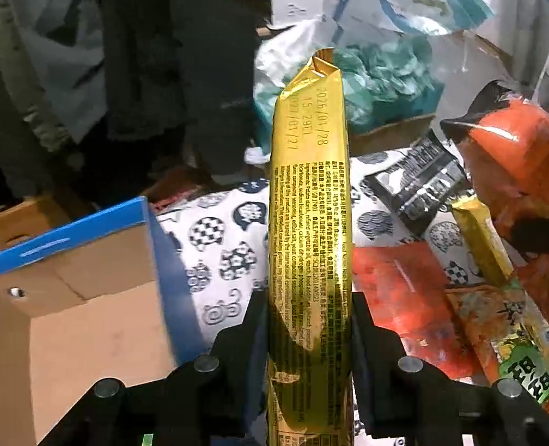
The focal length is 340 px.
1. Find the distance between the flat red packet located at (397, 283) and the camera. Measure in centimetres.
27.4 centimetres
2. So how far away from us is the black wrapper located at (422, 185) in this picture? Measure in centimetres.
33.2 centimetres
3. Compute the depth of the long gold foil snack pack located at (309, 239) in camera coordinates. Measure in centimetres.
11.3 centimetres
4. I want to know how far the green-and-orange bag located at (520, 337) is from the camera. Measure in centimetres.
20.4 centimetres
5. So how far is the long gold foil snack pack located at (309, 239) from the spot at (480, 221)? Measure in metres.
0.289 metres
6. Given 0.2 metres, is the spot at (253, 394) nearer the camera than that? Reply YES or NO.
YES
